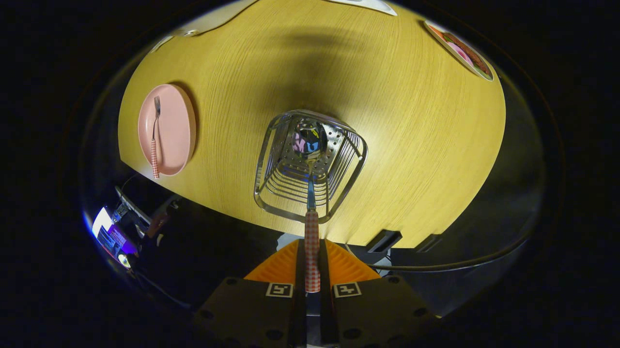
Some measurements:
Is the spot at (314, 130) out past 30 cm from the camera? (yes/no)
no
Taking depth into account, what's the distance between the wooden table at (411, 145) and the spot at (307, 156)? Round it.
15 cm
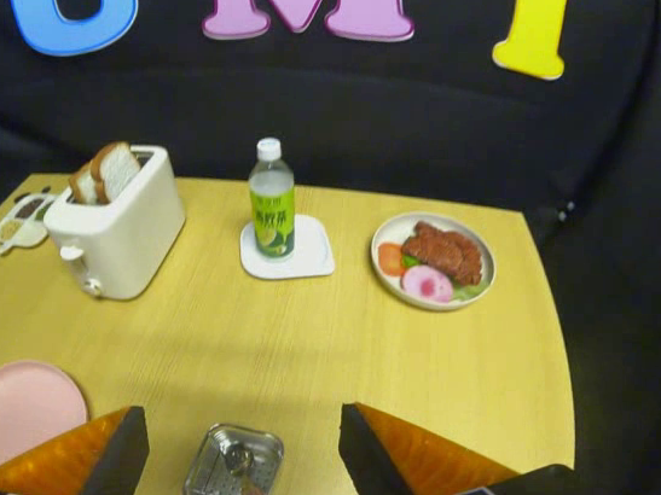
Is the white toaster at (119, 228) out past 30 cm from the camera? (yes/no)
yes
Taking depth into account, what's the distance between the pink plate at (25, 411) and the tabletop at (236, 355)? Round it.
30 cm
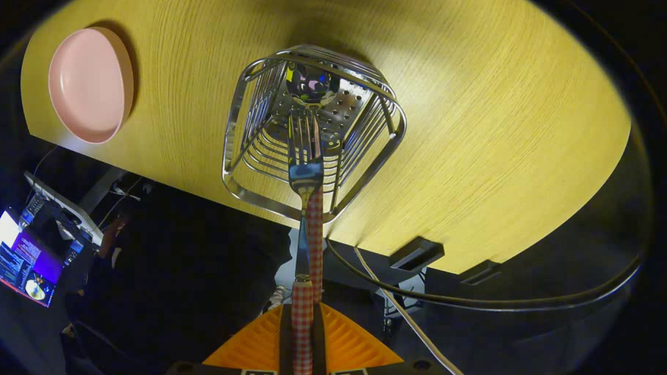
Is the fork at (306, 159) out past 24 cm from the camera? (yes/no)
no
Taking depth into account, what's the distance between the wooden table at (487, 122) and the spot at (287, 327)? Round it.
23 cm
